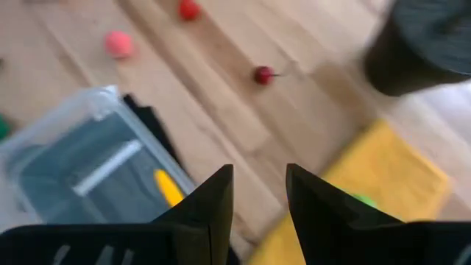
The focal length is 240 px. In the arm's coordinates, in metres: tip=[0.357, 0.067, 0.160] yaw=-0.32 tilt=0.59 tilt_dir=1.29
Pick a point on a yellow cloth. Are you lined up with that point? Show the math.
Yellow cloth: pixel (380, 170)
Where the gripper would land: (254, 183)
Offset right in the picture ≈ 0.143 m
Offset up in the picture ≈ 0.014 m
Picture right, in the arm's axes = (cos(yaw), sin(yaw)) = (cos(-0.32), sin(-0.32)) = (0.949, -0.315)
Picture up, in the arm's axes = (-sin(yaw), cos(yaw)) = (0.315, 0.949)
Move = offset right · picture right + offset up · picture up = 0.143 · (0.949, -0.315) + 0.014 · (0.315, 0.949) = (0.140, -0.032) m
Target = tip + move = (0.357, 0.067) + (0.140, -0.032) = (0.497, 0.035) m
Length of the move = √(0.140² + (-0.032)²) = 0.144 m
Lined up (within 0.02 m)? 0.144 ≥ 0.02, so no
